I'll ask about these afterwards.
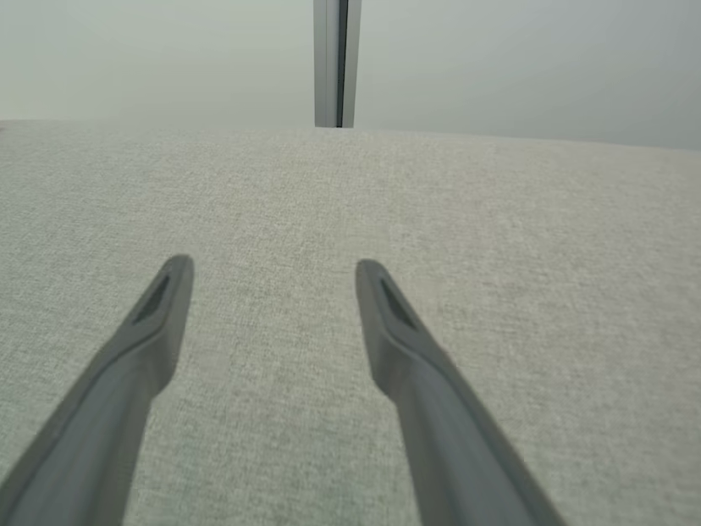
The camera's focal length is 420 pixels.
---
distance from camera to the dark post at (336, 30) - 22.8 inches
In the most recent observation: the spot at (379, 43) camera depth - 22.8 inches
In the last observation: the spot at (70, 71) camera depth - 25.2 inches
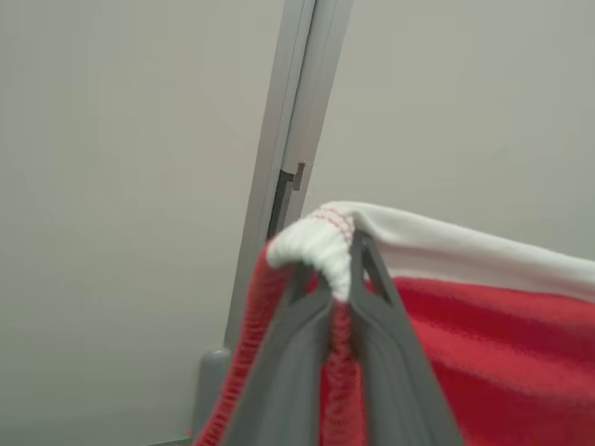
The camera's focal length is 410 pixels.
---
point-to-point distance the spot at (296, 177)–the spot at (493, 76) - 11.0 inches
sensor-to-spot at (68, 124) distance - 15.3 inches
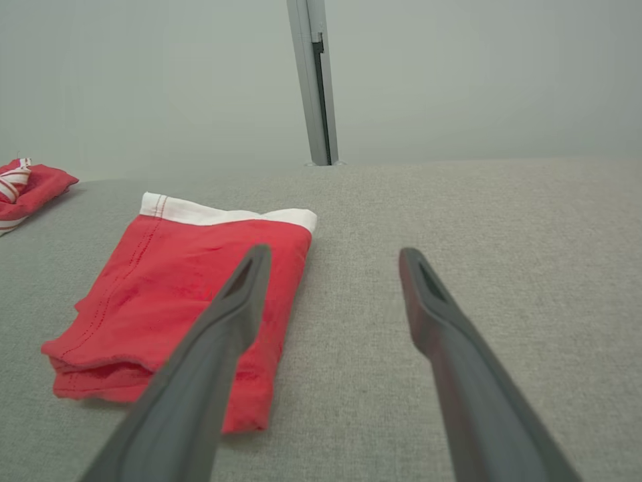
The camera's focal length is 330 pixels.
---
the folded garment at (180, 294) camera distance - 8.6 inches
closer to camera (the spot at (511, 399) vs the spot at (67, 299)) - The spot at (511, 399)
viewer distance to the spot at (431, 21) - 21.7 inches
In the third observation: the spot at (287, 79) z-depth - 25.6 inches
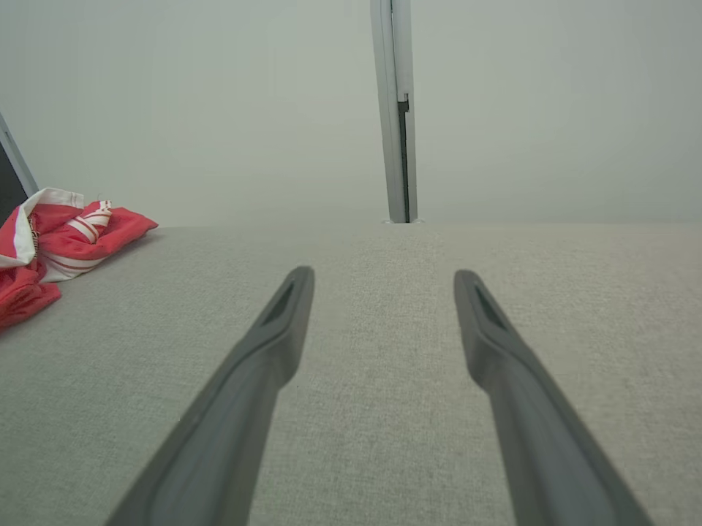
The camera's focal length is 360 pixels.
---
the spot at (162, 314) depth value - 13.8 inches
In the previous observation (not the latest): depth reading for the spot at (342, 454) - 6.6 inches
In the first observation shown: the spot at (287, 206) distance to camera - 9.7 inches
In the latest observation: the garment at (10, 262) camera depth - 14.8 inches
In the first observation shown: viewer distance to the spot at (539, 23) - 21.4 inches
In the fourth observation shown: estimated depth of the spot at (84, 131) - 35.1 inches
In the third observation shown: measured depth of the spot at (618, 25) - 19.4 inches
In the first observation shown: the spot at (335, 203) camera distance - 9.9 inches
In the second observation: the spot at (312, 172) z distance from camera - 18.7 inches
